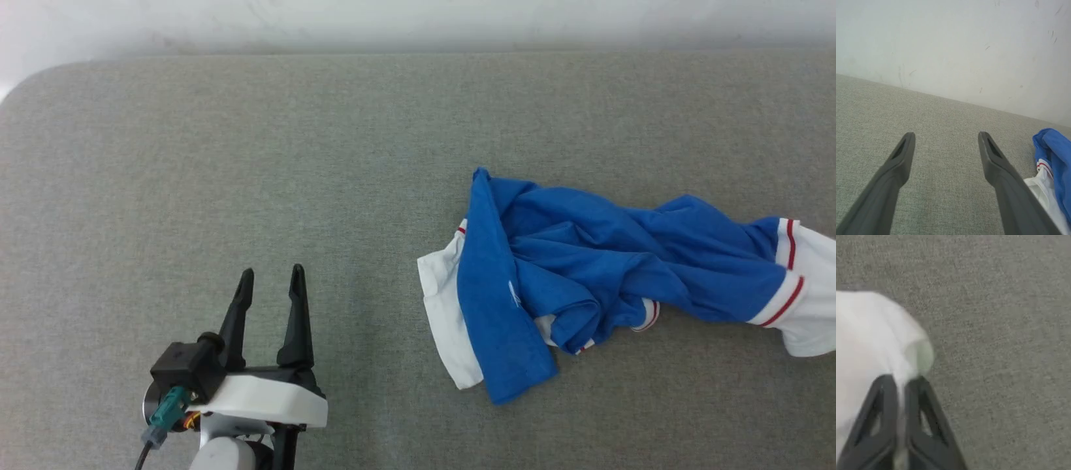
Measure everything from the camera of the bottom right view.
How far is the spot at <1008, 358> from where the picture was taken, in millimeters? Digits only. 191
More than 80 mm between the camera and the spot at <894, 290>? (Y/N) Y
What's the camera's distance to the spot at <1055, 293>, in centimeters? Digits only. 22.6
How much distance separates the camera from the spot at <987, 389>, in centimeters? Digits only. 17.9
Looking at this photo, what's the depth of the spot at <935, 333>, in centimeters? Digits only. 17.9
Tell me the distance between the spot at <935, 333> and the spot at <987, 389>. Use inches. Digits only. 1.4
